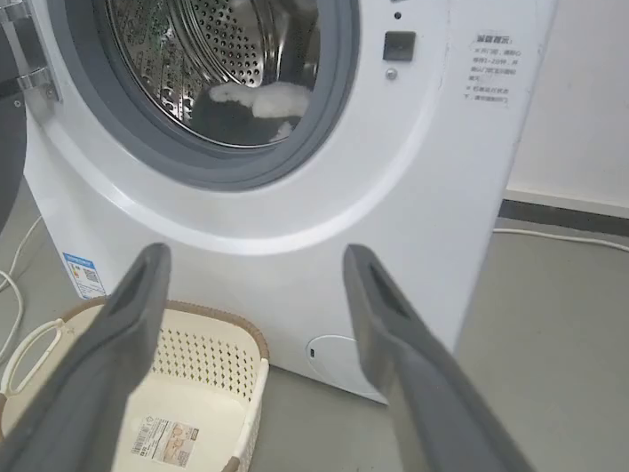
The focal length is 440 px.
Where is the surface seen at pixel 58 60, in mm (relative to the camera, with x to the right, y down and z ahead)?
(-299, -207, 466)

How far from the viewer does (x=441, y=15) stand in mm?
330

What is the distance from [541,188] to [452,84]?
0.680 meters

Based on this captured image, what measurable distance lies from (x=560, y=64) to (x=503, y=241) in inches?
12.99

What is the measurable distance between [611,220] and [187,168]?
0.825 m

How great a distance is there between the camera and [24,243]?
0.929 metres

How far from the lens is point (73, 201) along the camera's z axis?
0.577 meters

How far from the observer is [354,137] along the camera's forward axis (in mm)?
410

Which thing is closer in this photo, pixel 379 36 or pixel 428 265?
pixel 379 36

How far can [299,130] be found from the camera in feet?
1.377

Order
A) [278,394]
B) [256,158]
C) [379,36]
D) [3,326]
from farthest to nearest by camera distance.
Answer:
1. [3,326]
2. [278,394]
3. [256,158]
4. [379,36]

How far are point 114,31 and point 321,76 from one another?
0.298 m

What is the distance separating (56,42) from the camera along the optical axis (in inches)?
17.78

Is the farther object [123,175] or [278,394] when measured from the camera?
[278,394]

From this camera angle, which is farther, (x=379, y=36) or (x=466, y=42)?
(x=379, y=36)

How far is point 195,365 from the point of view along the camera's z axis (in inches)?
24.35

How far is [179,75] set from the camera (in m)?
0.618

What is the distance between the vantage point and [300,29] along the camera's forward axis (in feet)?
2.423

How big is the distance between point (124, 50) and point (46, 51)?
94 mm

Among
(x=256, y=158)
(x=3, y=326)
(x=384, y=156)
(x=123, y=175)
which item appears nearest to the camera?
(x=384, y=156)

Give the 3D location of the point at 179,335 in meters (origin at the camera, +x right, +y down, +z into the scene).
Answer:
(-0.192, 0.142, 0.597)

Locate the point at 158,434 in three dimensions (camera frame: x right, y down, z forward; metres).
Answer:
(-0.214, 0.275, 0.576)

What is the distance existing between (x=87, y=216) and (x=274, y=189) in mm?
305
